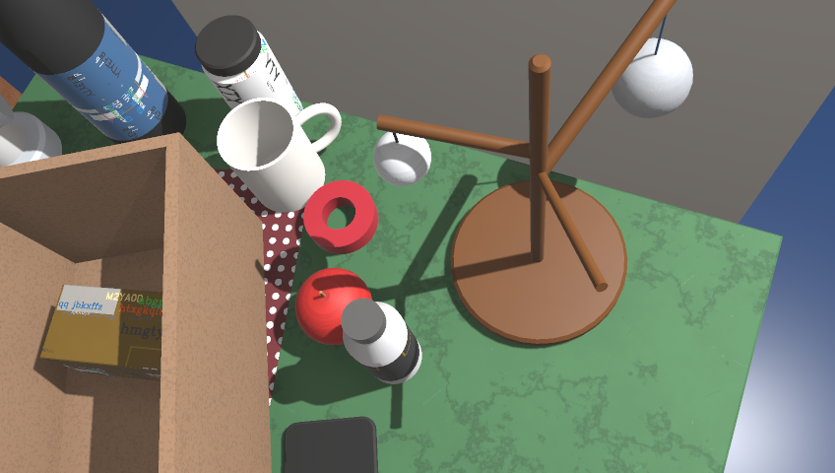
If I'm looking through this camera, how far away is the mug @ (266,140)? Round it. 67 centimeters.
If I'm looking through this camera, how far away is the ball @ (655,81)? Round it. 48 centimeters.
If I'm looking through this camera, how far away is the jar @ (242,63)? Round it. 58 centimeters.
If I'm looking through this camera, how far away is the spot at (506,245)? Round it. 60 centimeters.
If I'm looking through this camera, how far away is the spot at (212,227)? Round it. 54 centimeters.
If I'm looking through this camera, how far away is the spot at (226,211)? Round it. 58 centimeters.
